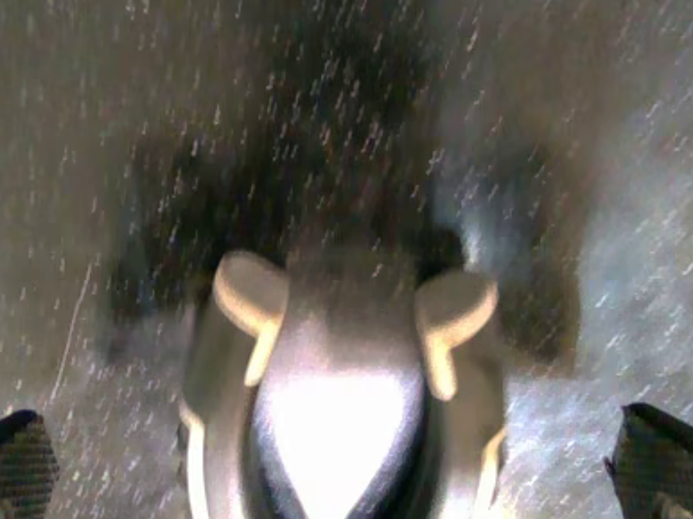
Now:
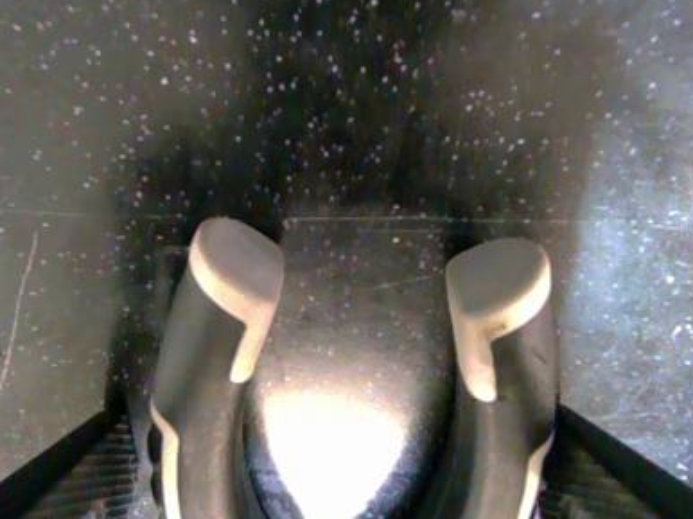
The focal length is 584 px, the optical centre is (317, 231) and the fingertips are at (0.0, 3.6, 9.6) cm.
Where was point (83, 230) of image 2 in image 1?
[126, 267]
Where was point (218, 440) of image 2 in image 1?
[234, 435]
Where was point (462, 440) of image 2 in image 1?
[433, 429]
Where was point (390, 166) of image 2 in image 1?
[371, 212]
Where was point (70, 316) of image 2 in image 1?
[114, 335]
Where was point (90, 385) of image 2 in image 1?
[129, 390]
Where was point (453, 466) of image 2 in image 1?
[427, 457]
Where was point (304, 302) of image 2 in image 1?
[304, 319]
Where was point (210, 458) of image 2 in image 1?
[229, 450]
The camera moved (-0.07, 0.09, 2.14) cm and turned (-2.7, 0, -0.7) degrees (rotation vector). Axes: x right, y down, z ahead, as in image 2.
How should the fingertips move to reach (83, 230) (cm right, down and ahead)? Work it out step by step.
Match in image 1: (126, 267)
Lens distortion: small
Corrected for the turn = (126, 267) rotated by (2.7, 0, 0.7) degrees = (126, 237)
Parallax in x = 126 - 83 = 43 px
Pixels from centre = 126 - 317 = -191 px
Depth = (focal length * move right - pixels from centre * move ahead) / parallax = (584 * (-0.07) - (-191) * 2.14) / 43 = (-40.88 - (-408.74)) / 43 = 367.86 / 43 = 8.6 cm
Right of the camera = (x - centre x) * depth / focal length = (83 - 317) * 8.6 / 584 = -3.4 cm
Down from the camera = (y - centre y) * depth / focal length = (230 - 231) * 8.6 / 584 = 0.0 cm
From the fingertips = (right, down, depth) - fingertips = (-3.4, 0.0, 8.6) - (0.0, 3.6, 9.6) = (-3.4, -3.6, -1.0) cm
Between the fingers? no
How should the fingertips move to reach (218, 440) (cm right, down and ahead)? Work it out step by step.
Match in image 1: (234, 435)
Lens distortion: small
Corrected for the turn = (234, 435) rotated by (2.7, 0, 0.7) degrees = (233, 404)
Parallax in y = 404 - 440 = -36 px
Pixels from centre = 404 - 231 = 173 px
Depth = (focal length * move down - pixels from centre * move ahead) / parallax = (584 * 0.09 - 173 * 2.14) / (-36) = (52.56 - 370.22) / (-36) = -317.66 / (-36) = 8.8 cm
Right of the camera = (x - centre x) * depth / focal length = (218 - 317) * 8.8 / 584 = -1.5 cm
Down from the camera = (y - centre y) * depth / focal length = (440 - 231) * 8.8 / 584 = 3.1 cm
From the fingertips = (right, down, depth) - fingertips = (-1.5, 3.1, 8.8) - (0.0, 3.6, 9.6) = (-1.5, -0.5, -0.8) cm
Between the fingers? yes
